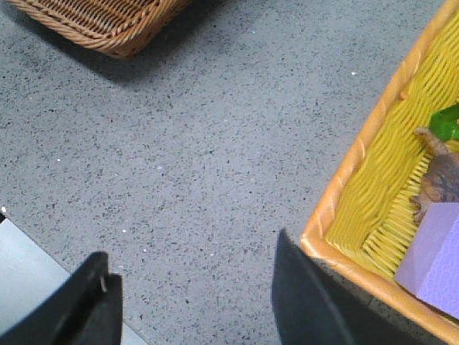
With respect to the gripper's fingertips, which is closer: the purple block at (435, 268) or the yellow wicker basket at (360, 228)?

purple block

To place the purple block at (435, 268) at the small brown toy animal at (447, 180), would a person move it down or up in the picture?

up

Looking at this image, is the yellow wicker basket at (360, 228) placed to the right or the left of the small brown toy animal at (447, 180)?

left

